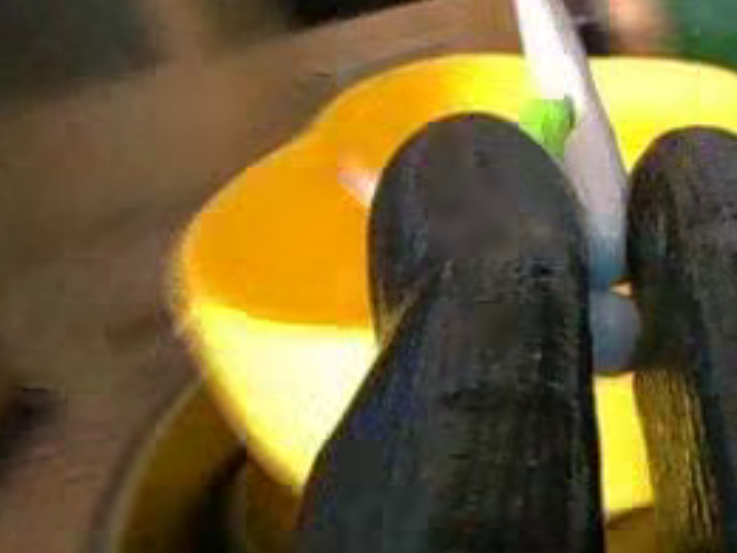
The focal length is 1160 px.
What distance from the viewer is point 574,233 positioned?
0.280 ft

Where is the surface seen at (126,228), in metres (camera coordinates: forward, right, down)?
(0.301, -0.060, -0.013)

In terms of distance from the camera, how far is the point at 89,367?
29.7cm

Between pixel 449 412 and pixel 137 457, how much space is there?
0.155m

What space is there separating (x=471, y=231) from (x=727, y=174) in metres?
0.021

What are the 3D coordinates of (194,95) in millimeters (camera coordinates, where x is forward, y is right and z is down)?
(302, -45, -47)

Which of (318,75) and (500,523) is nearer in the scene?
(500,523)

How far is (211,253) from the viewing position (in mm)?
207

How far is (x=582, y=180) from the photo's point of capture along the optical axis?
0.104 m

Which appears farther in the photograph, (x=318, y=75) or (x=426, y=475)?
(x=318, y=75)

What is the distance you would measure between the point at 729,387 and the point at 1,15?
26.1 centimetres

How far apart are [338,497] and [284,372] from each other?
0.380ft

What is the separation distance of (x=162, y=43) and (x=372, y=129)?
0.081 metres

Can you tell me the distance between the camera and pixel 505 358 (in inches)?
2.65

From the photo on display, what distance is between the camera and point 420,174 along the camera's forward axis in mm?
94

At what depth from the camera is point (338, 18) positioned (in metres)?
0.306

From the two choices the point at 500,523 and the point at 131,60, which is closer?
the point at 500,523

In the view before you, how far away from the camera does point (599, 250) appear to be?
0.317 ft

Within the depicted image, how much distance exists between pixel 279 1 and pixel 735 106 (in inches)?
5.52

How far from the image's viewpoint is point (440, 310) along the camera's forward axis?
0.072 m

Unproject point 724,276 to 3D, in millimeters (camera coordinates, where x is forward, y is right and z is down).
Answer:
(72, 23, 0)
